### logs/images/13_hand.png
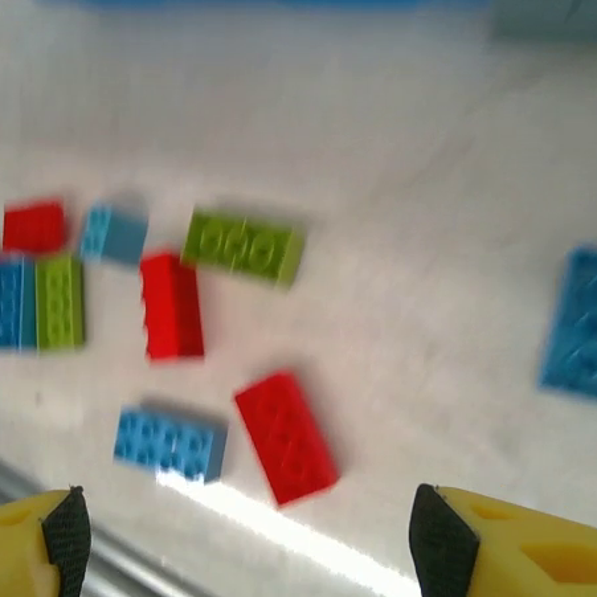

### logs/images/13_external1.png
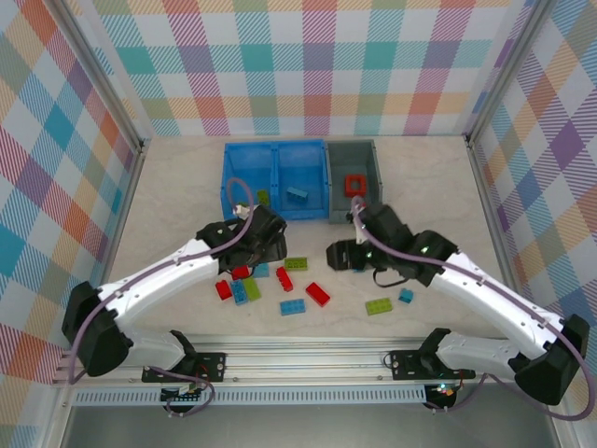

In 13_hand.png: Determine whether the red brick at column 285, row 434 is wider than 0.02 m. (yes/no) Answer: yes
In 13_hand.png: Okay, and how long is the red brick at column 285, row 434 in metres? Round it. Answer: 0.06 m
